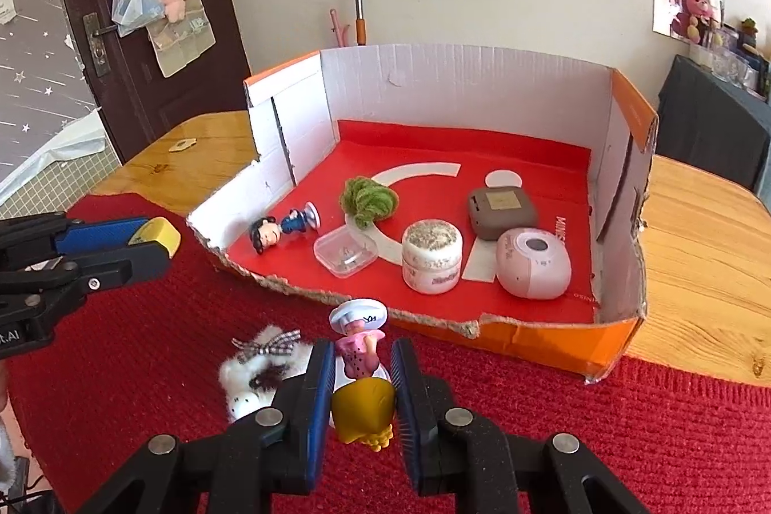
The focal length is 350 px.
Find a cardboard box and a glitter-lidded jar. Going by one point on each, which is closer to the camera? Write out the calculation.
Cardboard box: at (532, 104), depth ≈ 25.4 cm
Glitter-lidded jar: at (431, 243), depth ≈ 19.1 cm
Compare the depths: 19.1 < 25.4
Answer: glitter-lidded jar
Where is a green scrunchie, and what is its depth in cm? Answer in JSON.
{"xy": [367, 199], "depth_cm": 24.6}
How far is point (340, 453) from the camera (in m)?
0.149
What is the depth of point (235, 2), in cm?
128.3
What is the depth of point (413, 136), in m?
0.325
